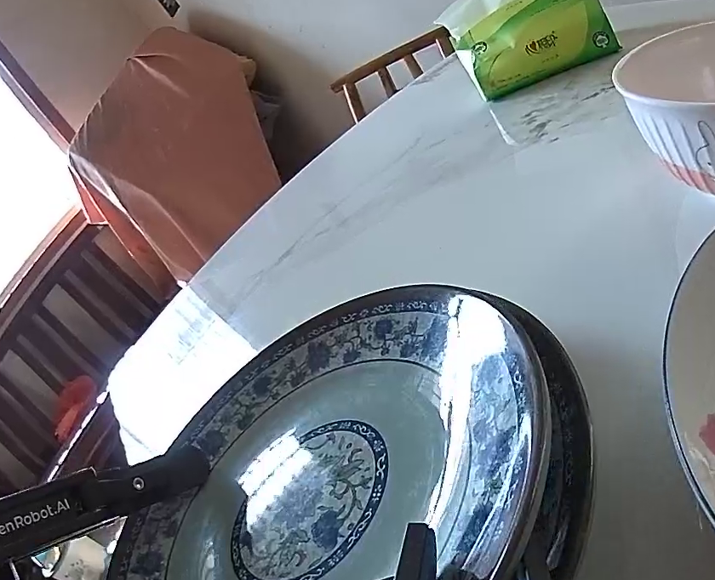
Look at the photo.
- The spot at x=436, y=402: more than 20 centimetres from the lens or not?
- no
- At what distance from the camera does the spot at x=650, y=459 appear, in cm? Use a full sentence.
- From where the picture was taken, the spot at x=650, y=459 is about 13 centimetres away.
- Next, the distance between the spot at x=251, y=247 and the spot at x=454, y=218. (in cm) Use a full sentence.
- The real-world distance between the spot at x=251, y=247 and the spot at x=454, y=218 is approximately 27 centimetres.
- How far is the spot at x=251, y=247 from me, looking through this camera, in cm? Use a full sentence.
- The spot at x=251, y=247 appears at a camera distance of 52 centimetres.
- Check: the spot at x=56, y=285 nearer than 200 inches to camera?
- yes
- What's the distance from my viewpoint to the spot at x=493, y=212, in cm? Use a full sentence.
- The estimated depth of the spot at x=493, y=212 from the camera is 29 centimetres.
